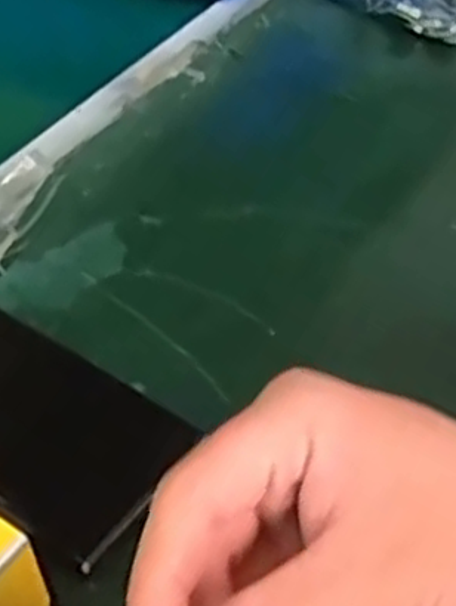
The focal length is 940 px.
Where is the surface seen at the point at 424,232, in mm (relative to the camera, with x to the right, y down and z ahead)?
(104, -37, 493)

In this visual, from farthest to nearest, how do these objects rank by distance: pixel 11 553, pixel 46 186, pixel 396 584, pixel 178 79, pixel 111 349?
pixel 178 79
pixel 46 186
pixel 111 349
pixel 11 553
pixel 396 584

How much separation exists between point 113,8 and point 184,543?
67.7 cm

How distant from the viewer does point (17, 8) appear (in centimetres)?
88.8

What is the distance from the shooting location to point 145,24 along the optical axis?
822mm

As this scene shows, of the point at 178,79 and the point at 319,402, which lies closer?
the point at 319,402

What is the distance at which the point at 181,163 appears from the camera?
551mm

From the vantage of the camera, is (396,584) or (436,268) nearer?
(396,584)

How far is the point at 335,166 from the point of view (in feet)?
1.774

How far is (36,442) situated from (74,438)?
0.022 m

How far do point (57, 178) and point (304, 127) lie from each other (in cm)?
15.6

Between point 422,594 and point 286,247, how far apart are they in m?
0.277

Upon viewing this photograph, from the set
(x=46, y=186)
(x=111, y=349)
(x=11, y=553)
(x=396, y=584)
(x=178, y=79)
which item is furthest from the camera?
(x=178, y=79)

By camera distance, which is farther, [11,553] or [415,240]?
[415,240]

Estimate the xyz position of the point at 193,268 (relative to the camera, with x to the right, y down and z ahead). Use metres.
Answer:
(-0.018, -0.019, 0.492)

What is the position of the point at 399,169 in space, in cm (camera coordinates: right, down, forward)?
(10.0, -7.8, 54.0)

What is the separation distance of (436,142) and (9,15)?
0.513 m

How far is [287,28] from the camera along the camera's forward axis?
661 mm

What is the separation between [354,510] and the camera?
246 millimetres

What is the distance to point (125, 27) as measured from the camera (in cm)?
84.3

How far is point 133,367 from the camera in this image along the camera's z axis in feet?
1.434

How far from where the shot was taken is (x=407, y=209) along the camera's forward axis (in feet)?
1.663
